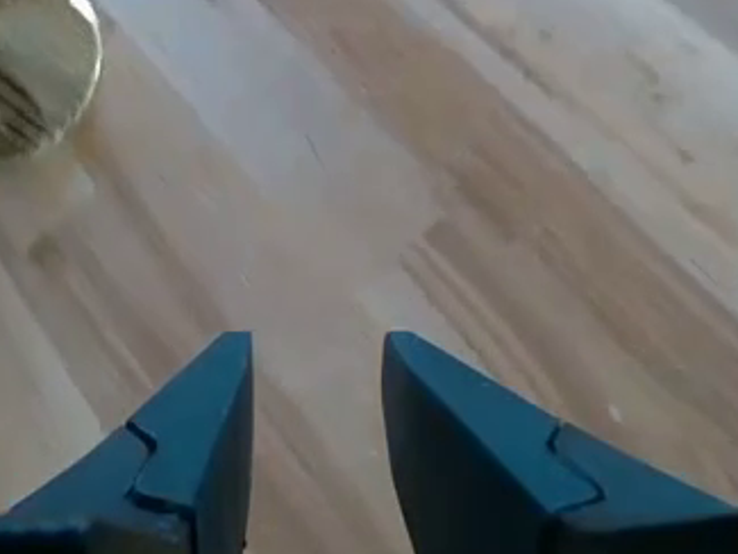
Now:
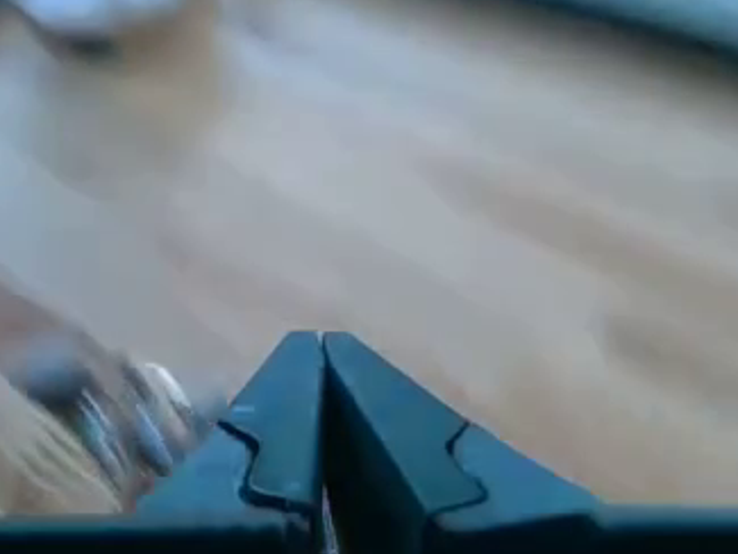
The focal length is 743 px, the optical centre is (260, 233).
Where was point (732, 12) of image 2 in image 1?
out of view
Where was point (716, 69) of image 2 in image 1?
out of view
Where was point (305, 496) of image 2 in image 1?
on the gripper
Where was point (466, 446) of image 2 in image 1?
on the gripper
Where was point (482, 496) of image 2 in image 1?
on the gripper
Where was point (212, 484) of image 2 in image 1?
on the gripper
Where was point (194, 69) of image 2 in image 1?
out of view
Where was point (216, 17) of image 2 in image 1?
out of view
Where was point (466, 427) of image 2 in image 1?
on the gripper
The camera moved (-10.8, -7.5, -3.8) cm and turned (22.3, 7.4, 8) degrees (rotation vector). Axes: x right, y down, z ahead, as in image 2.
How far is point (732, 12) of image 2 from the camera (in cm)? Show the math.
Match in image 1: out of view, so can't triangulate
Depth by eye ≈ 44.1 cm
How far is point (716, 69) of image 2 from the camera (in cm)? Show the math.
Match in image 1: out of view, so can't triangulate
Depth by eye ≈ 40.9 cm
